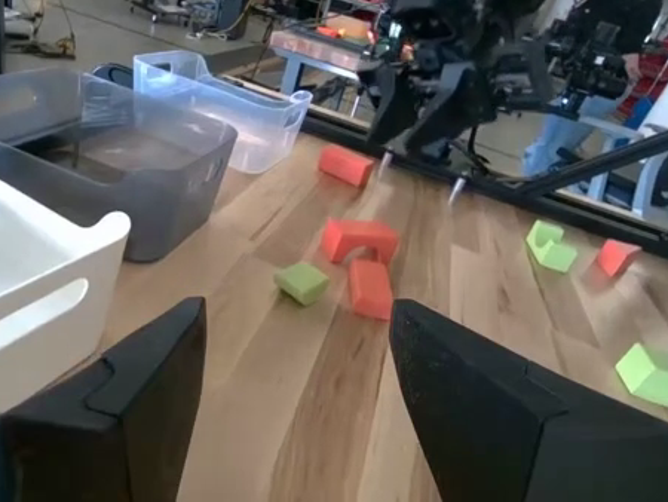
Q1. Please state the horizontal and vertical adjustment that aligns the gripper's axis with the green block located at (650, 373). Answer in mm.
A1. 281 mm to the right; 162 mm down

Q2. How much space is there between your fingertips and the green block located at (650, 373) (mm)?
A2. 384 mm

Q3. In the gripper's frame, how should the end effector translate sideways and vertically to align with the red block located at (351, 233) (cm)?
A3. 6.6 cm to the right; 8.6 cm down

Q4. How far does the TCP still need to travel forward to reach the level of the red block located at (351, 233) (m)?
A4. 0.307 m

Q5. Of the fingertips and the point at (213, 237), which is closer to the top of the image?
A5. the point at (213, 237)

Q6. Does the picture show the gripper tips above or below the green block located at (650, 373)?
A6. above

